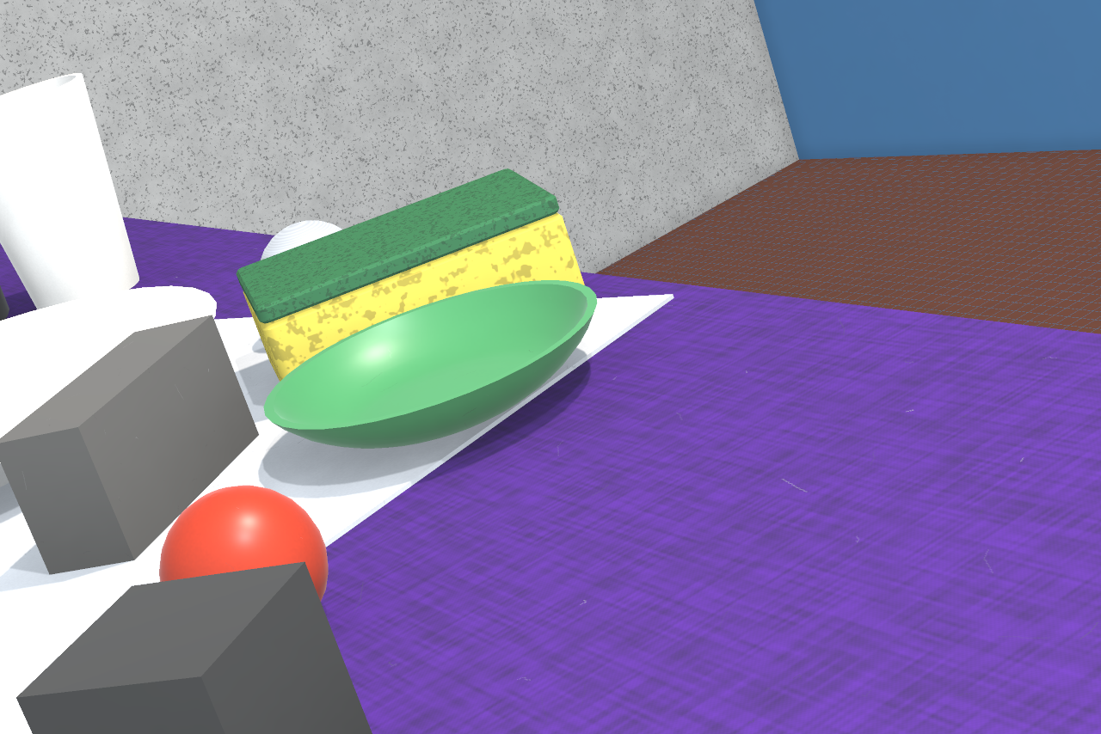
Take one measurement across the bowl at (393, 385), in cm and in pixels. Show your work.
True size ≈ 9.6 cm
Edge pixels: (280, 427), (593, 313)
Size in the image = √((593 − 280)² + (427 − 313)²) = 333 px
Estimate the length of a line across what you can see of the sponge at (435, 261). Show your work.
True size ≈ 10.6 cm
Edge pixels: (254, 319), (563, 221)
Size in the image = √((563 − 254)² + (319 − 221)²) = 324 px
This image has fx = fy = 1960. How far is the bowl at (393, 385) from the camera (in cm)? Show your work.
Depth = focal length × true size / size in the image = 1960 × 9.6 / 333 = 56.5 cm
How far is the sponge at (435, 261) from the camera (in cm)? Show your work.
Depth = focal length × true size / size in the image = 1960 × 10.6 / 324 = 64.1 cm
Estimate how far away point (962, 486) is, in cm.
43.5
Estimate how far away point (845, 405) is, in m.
0.500
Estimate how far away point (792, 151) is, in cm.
454.1
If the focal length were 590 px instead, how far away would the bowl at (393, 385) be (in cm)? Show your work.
Depth = focal length × true size / size in the image = 590 × 9.6 / 333 = 17.0 cm
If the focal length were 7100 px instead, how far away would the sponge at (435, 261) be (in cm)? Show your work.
Depth = focal length × true size / size in the image = 7100 × 10.6 / 324 = 232.3 cm
